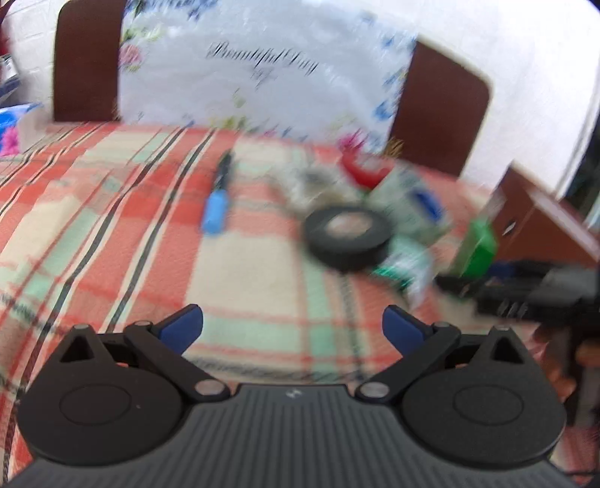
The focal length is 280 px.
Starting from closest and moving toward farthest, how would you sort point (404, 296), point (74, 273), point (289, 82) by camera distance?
point (74, 273), point (404, 296), point (289, 82)

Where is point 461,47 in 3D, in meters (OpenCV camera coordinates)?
(0.303, -0.353, 0.336)

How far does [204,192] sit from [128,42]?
0.30 meters

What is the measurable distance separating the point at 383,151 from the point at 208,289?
399mm

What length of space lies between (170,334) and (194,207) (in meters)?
0.16

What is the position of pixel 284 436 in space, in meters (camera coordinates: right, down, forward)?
(-0.001, 0.037, 0.046)

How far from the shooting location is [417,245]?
0.753 ft

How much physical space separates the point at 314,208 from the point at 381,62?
29.6 centimetres

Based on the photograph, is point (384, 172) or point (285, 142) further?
point (285, 142)

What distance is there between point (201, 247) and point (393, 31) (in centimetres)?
41.6

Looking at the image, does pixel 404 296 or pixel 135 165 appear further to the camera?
pixel 135 165

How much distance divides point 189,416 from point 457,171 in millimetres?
588

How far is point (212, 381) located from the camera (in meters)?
0.06

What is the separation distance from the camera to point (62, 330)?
0.381 ft

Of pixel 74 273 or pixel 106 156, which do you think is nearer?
pixel 74 273

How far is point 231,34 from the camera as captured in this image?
30.7 centimetres

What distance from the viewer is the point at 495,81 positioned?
1.219 ft

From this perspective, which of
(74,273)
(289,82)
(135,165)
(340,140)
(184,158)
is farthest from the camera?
(340,140)

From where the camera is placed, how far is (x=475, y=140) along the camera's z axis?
439 mm

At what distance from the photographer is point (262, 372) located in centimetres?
13.7

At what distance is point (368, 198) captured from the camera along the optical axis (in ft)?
0.88

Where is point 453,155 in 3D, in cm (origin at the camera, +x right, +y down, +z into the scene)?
(31.3, -17.4, 45.7)

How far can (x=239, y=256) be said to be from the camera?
0.20 meters
